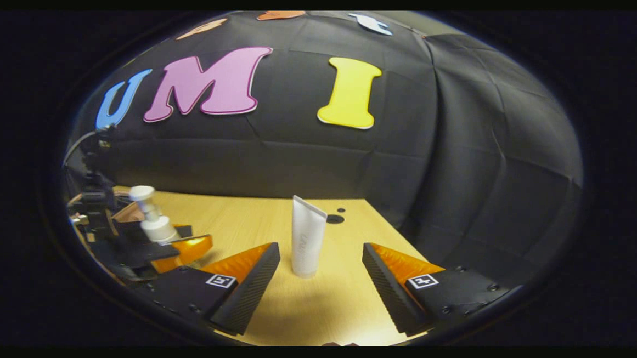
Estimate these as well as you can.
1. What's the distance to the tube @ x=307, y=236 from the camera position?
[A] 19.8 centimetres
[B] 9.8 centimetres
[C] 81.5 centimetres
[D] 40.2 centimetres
[A] 19.8 centimetres
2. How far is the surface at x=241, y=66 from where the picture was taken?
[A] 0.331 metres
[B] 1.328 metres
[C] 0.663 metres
[A] 0.331 metres
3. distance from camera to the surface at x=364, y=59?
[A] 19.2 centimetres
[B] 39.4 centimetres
[B] 39.4 centimetres
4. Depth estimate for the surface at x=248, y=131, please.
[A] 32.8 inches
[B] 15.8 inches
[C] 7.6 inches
[B] 15.8 inches
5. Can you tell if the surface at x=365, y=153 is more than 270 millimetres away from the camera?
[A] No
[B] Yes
[B] Yes
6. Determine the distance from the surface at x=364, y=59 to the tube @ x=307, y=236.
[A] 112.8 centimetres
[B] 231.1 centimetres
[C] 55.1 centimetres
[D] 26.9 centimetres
[C] 55.1 centimetres
